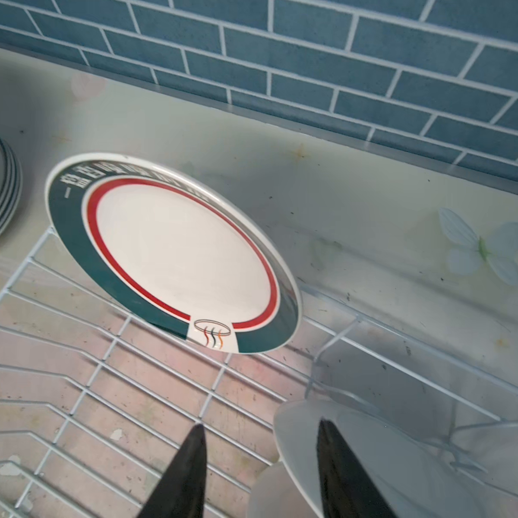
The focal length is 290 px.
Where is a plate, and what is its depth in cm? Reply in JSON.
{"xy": [158, 238], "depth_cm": 21.9}
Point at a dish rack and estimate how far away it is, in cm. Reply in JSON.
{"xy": [48, 423], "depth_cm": 29.4}
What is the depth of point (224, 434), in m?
0.289
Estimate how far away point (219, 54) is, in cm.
38.9
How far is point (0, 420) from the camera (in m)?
0.295
